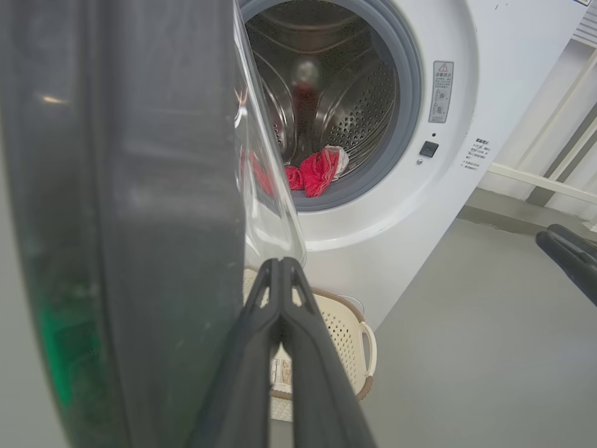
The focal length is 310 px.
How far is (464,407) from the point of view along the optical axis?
0.64 metres

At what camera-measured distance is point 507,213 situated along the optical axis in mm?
1395

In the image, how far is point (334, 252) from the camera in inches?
22.37

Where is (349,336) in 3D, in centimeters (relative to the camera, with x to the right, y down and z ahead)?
(9.9, 22.1, 60.0)

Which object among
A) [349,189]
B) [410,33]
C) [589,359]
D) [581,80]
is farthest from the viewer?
[581,80]

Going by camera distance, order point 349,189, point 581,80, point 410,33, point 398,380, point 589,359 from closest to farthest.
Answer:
point 410,33 → point 349,189 → point 398,380 → point 589,359 → point 581,80

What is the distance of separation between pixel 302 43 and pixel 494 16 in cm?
43.9

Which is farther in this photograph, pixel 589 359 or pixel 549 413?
pixel 589 359

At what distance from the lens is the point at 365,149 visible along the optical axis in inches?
21.27

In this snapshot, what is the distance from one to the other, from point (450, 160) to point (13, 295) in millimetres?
863

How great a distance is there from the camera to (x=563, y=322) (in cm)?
94.7

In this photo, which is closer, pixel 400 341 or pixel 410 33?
pixel 410 33

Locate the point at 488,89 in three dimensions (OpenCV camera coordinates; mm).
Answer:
(246, -174, 394)

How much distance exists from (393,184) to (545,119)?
1.21 meters

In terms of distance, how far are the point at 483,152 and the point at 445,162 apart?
5.1 centimetres

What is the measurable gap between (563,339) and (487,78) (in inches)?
34.87

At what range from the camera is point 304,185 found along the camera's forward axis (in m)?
0.56

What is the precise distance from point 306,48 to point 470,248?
94.9cm

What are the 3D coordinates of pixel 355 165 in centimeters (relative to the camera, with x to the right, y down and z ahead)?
(10.0, -10.2, 53.8)

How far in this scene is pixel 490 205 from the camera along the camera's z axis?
1.43 meters

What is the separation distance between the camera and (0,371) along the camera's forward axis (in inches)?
18.29

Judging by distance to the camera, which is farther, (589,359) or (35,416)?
(589,359)

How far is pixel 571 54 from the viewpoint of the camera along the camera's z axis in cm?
112.7
